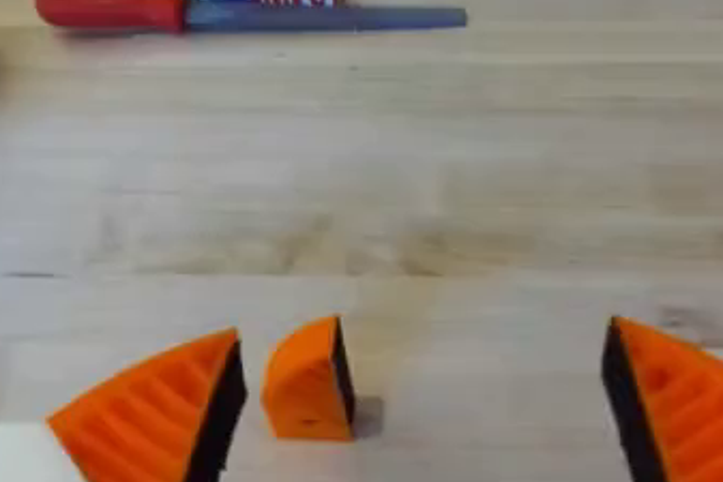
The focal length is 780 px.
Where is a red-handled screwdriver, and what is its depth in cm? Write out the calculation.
Position in the image: (80, 7)
Edges: (35, 4), (431, 29)
Size in the image = √((431 − 35)² + (29 − 4)²) = 397 px
True size ≈ 28.3 cm
Distance = focal length × true size ÷ size in the image = 780 × 28.3 ÷ 397 = 55.6 cm
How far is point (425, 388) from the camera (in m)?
0.407
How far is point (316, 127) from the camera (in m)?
0.518
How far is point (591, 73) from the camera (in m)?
0.537
